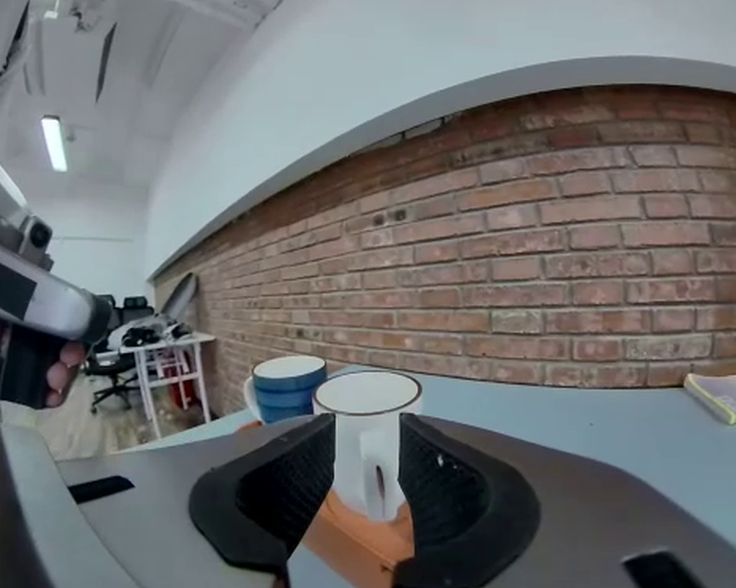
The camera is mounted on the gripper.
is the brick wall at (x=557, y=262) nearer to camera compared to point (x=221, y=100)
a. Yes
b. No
a.
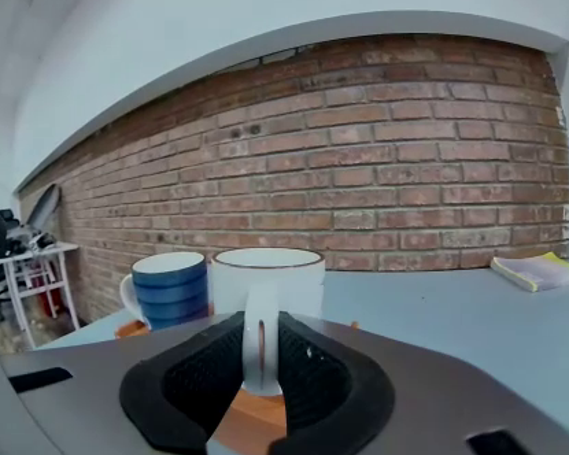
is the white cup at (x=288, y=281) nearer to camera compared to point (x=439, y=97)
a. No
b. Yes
b.
